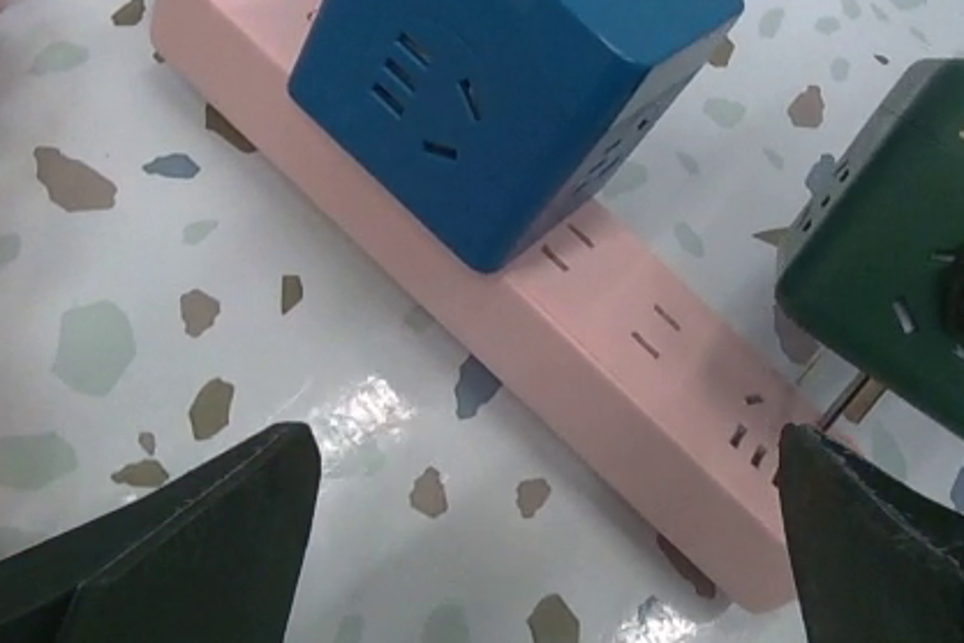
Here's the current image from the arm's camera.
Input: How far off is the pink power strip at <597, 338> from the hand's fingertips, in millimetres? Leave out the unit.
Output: 52
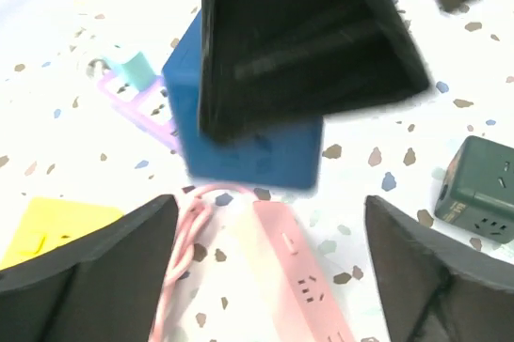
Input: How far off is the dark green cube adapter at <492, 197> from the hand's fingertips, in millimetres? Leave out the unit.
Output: 178
